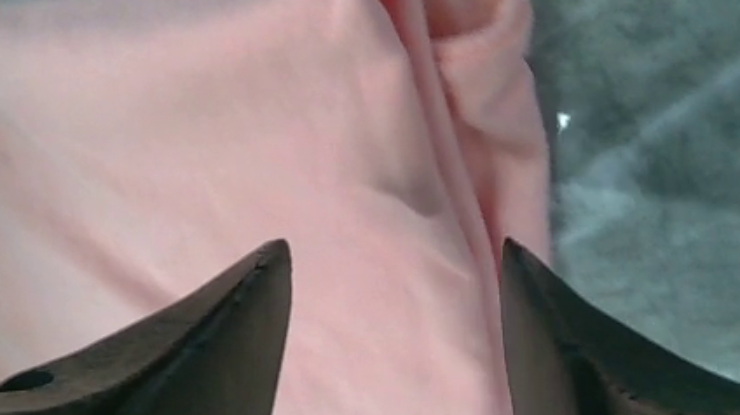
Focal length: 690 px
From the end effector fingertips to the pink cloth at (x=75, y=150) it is 105 millimeters.
